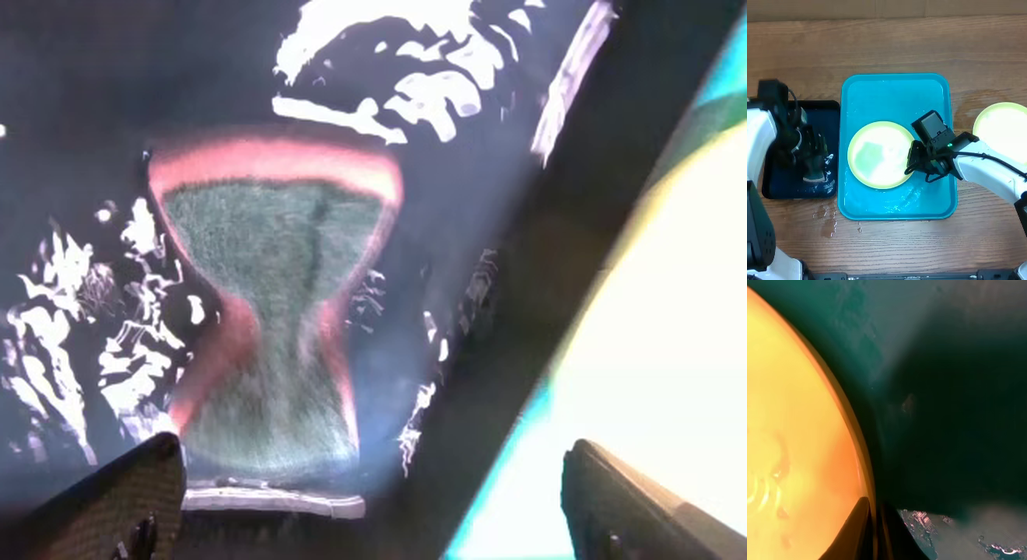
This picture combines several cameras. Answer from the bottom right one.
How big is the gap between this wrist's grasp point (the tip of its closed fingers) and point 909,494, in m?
0.016

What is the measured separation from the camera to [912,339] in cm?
8.7

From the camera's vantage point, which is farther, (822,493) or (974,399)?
(822,493)

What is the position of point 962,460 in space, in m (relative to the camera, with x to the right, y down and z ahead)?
(0.027, 0.014, 0.092)

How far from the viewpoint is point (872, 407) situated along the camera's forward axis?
9.7 centimetres

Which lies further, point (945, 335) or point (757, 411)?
point (757, 411)

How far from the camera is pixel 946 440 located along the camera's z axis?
9.2 centimetres

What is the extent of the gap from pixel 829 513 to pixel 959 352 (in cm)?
8.3

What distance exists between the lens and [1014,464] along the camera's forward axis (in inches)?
3.45

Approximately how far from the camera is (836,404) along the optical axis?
9.7 cm

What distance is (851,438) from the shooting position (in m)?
0.098

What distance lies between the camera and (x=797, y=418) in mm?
103

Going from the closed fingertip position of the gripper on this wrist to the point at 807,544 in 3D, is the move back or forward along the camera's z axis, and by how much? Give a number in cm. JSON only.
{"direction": "forward", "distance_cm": 2.1}

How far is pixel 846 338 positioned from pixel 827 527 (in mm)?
81

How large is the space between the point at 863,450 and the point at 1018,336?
6.6 cm

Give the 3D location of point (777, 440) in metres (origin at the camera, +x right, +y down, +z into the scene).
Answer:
(-0.048, 0.009, 0.107)

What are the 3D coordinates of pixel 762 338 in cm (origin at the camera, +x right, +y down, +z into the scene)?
(-5.1, -3.3, 9.9)

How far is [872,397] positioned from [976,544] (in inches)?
2.72

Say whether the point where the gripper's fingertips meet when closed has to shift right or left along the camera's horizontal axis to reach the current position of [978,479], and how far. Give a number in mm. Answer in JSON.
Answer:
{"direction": "right", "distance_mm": 38}

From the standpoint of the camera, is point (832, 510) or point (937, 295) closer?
point (937, 295)

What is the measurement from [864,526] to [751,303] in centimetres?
9.4

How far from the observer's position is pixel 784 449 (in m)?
0.107

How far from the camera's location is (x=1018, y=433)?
3.34 inches

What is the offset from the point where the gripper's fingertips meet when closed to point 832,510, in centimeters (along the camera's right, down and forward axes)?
(-1.8, 0.4, 1.3)

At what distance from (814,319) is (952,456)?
0.241ft
